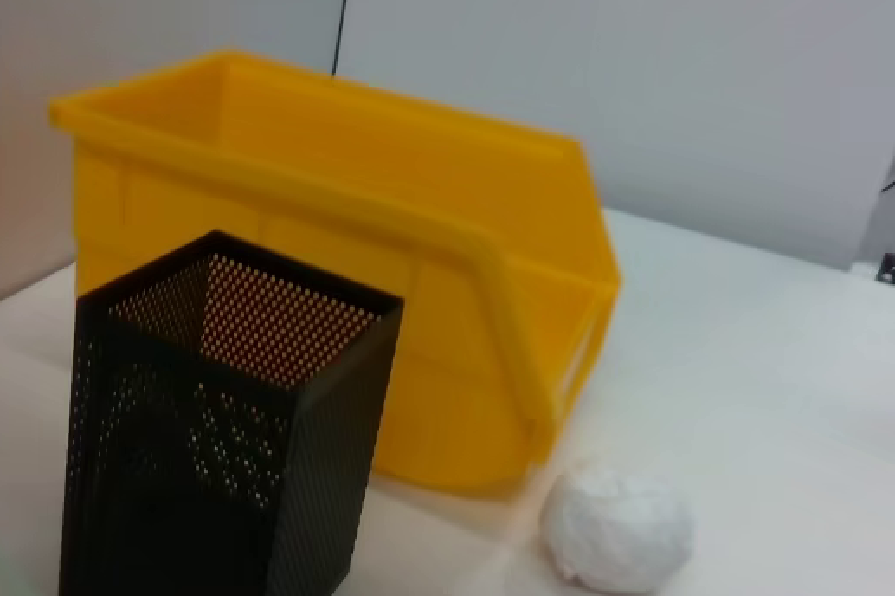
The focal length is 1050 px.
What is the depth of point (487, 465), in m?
0.397
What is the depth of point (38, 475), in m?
0.394
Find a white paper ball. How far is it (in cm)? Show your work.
Position in the image: (615, 531)
Endpoints: (603, 589), (631, 474)
Span in pixels = √((631 - 603)² + (589 - 474)²) = 118 px
True span ≈ 4.1 cm
Depth = focal length × true span / span in pixels = 1050 × 4.1 / 118 = 36.5 cm
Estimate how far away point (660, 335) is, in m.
0.586
